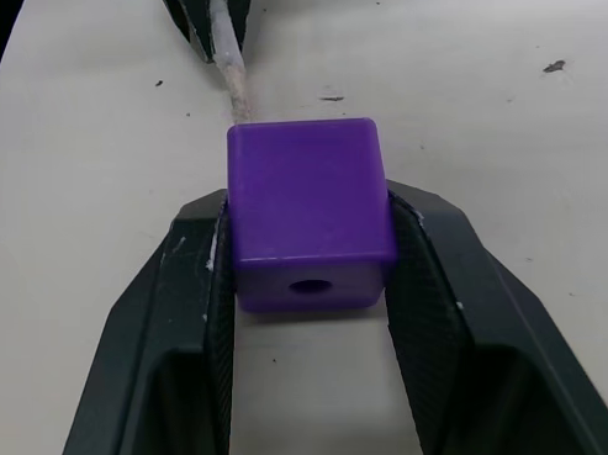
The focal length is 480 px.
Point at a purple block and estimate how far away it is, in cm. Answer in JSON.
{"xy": [308, 199], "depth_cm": 8.1}
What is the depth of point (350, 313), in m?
0.09
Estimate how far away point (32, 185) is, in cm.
11.9
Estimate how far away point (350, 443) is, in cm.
8.1
